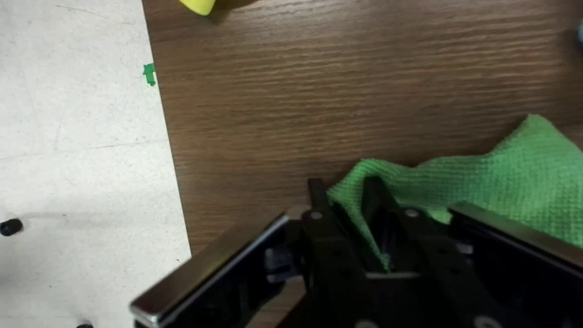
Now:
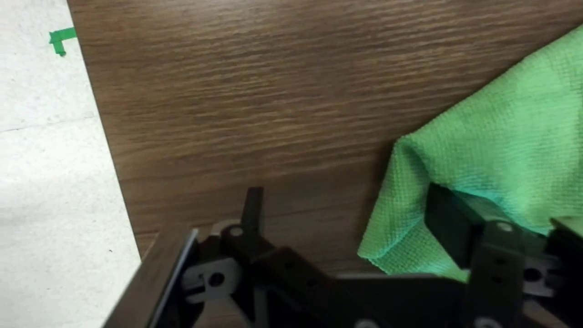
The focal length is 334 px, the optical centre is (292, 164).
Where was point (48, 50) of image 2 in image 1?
[141, 80]
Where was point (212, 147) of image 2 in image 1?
hidden
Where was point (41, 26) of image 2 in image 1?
[137, 59]
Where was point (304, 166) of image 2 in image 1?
hidden
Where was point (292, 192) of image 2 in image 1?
hidden
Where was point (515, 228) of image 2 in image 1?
on the gripper
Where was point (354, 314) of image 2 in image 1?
on the gripper
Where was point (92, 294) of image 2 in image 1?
hidden
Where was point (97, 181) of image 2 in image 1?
[171, 196]
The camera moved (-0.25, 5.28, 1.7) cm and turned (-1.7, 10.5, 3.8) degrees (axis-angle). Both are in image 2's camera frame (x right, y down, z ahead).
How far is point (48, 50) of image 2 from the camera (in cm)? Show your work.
In image 1: (141, 80)
Lens distortion: small
Without the rotation = (141, 80) rotated by (1.7, -10.5, -3.8) degrees = (51, 73)
Disparity in y = 73 - 50 = 23 px
Pixels from centre = 73 - 164 = -91 px
Depth = (focal length · move down - pixels from centre · move ahead) / disparity = (334 · 5.28 - (-91) · 1.7) / 23 = (1763.52 - (-154.7)) / 23 = 1918.22 / 23 = 83.4 cm
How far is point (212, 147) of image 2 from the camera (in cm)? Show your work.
In image 1: hidden, so can't triangulate
Depth by eye ≈ 17.3 cm
